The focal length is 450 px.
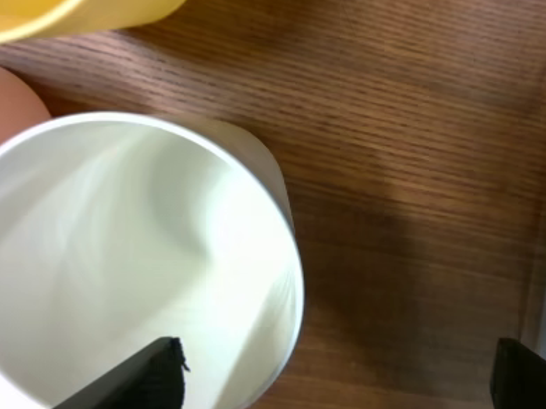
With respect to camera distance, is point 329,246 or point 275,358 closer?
point 275,358

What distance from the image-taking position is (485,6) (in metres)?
0.155

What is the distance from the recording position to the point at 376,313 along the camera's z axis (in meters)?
0.193

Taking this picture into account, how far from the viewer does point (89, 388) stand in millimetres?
75

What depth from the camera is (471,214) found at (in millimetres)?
176

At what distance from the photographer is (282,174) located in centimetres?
17.7

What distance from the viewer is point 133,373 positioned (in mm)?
80

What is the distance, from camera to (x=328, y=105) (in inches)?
6.75

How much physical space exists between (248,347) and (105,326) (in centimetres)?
4.3

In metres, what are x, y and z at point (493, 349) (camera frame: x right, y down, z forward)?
(0.100, 0.066, 0.193)

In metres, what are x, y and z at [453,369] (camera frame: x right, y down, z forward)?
(0.082, 0.076, 0.197)

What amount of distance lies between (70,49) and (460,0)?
0.472 ft

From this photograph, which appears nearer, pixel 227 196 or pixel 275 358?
pixel 275 358

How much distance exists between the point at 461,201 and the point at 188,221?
11.1 centimetres

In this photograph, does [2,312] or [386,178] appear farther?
[386,178]

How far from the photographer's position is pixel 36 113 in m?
0.173

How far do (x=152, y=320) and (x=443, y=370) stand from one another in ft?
0.431

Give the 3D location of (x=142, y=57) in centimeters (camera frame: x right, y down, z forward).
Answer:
(-4.7, -5.4, 17.5)

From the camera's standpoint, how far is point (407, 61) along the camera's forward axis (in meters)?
0.164

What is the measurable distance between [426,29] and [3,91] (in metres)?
0.147

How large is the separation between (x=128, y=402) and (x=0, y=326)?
0.058 meters
